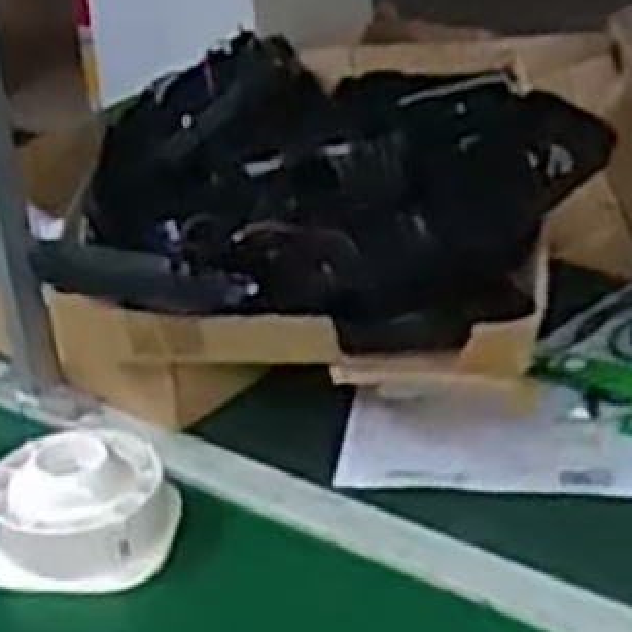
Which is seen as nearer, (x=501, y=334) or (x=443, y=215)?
(x=501, y=334)

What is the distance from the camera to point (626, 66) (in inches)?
95.36

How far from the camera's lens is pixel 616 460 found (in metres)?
1.11

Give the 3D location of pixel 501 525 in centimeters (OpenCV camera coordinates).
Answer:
(13.0, 14.7, 109.0)

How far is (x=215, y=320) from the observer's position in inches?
43.18

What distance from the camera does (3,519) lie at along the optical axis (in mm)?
1072

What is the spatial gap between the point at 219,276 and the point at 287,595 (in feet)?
0.75

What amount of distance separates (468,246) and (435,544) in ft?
0.79

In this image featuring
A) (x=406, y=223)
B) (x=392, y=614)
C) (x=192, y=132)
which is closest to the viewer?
(x=392, y=614)

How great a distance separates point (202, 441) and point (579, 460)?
28.2cm

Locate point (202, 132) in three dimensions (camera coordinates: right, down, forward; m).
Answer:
(-0.094, -0.152, 1.286)

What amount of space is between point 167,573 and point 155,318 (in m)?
0.18

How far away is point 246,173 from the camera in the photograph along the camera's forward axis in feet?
4.14

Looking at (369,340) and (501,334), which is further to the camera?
(369,340)

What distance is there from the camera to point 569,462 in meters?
1.12

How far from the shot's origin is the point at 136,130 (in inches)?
53.66

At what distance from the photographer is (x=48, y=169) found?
1504 millimetres

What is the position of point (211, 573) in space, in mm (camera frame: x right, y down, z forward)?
(-72, 176, 1056)

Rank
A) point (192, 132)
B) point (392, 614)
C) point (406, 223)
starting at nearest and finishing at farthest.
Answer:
point (392, 614) < point (406, 223) < point (192, 132)

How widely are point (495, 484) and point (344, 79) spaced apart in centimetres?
47.1

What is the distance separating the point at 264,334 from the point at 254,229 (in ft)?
0.26

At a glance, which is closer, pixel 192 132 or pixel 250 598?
pixel 250 598

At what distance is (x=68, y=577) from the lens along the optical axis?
1.06 m
